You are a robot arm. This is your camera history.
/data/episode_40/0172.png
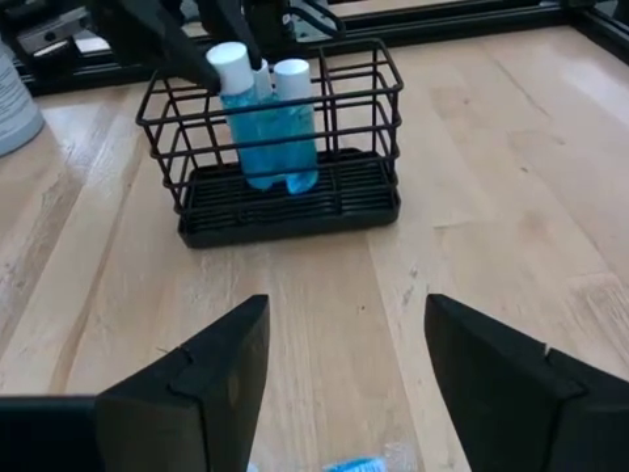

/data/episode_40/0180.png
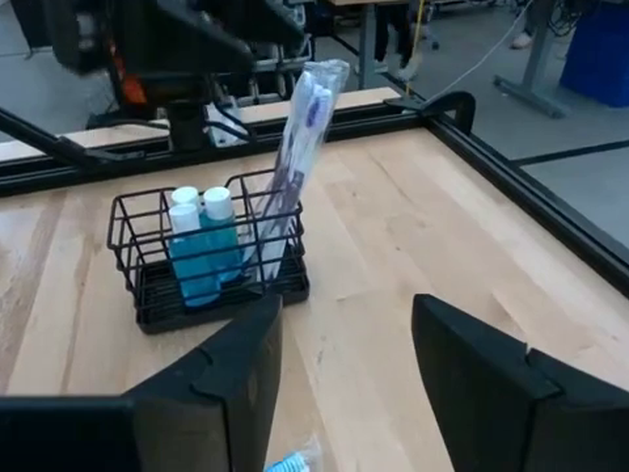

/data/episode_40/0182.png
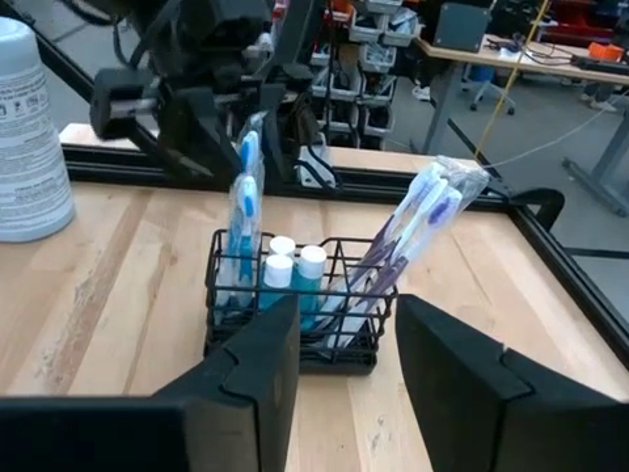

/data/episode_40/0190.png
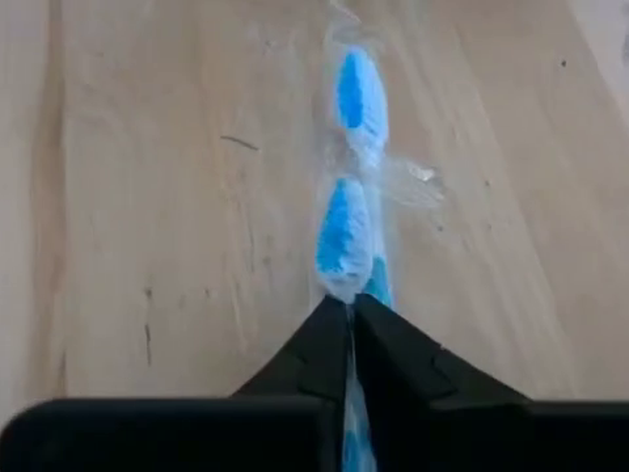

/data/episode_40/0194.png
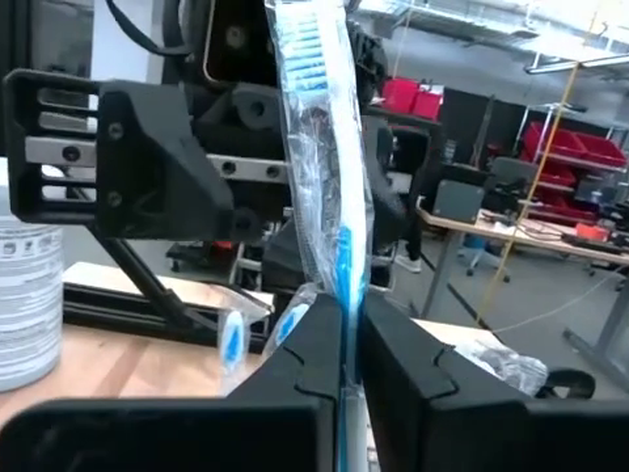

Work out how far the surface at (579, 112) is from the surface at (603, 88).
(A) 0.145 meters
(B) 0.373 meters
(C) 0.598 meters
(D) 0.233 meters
B
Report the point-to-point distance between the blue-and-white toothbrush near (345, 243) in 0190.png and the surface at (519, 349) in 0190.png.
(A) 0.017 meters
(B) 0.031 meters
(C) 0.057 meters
C
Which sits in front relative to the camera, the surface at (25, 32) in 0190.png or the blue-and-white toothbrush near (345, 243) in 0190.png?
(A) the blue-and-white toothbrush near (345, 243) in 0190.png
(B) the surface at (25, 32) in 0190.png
A
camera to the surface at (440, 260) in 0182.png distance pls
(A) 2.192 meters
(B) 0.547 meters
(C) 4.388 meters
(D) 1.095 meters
B
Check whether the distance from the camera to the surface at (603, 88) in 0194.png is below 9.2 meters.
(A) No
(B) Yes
B
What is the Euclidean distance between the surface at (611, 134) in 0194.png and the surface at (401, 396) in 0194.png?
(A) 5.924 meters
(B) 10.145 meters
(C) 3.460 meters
A
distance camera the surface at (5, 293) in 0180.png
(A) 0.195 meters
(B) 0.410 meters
B
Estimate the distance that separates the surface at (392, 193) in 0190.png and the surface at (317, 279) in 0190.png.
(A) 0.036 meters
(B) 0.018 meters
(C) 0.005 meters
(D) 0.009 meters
A
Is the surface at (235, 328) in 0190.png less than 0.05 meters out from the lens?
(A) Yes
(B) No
B
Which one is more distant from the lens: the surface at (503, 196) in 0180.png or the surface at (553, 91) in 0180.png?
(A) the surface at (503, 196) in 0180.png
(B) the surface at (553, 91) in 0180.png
B
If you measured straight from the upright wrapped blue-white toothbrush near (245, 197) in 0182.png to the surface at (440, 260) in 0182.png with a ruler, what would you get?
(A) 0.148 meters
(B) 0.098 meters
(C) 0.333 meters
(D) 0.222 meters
C
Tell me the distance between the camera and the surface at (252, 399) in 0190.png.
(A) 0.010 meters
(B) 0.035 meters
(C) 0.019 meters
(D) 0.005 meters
B
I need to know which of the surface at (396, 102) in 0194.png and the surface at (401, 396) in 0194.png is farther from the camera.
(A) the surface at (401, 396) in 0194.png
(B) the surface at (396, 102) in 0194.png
B
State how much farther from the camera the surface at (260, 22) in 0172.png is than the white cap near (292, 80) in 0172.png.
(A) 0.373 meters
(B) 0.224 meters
B
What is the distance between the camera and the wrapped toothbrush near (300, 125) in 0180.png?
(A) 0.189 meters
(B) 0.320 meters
B
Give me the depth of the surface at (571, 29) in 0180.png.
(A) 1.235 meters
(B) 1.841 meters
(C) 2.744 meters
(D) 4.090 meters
C
